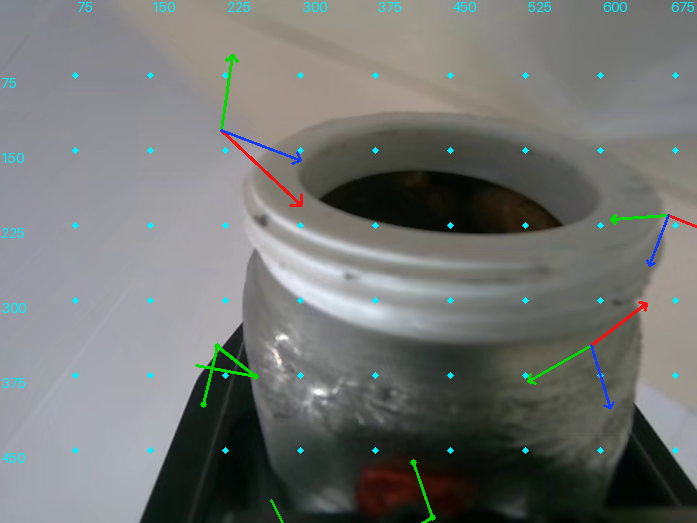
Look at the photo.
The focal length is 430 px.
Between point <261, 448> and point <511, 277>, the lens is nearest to point <261, 448>.
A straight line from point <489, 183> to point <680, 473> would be 5.3 cm long.
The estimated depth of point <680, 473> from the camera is 6.3 cm.
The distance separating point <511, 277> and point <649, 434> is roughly 3.3 cm.
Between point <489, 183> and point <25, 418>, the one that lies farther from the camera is point <25, 418>.
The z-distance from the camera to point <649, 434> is 6.8 cm.
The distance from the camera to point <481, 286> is 8.1 cm.
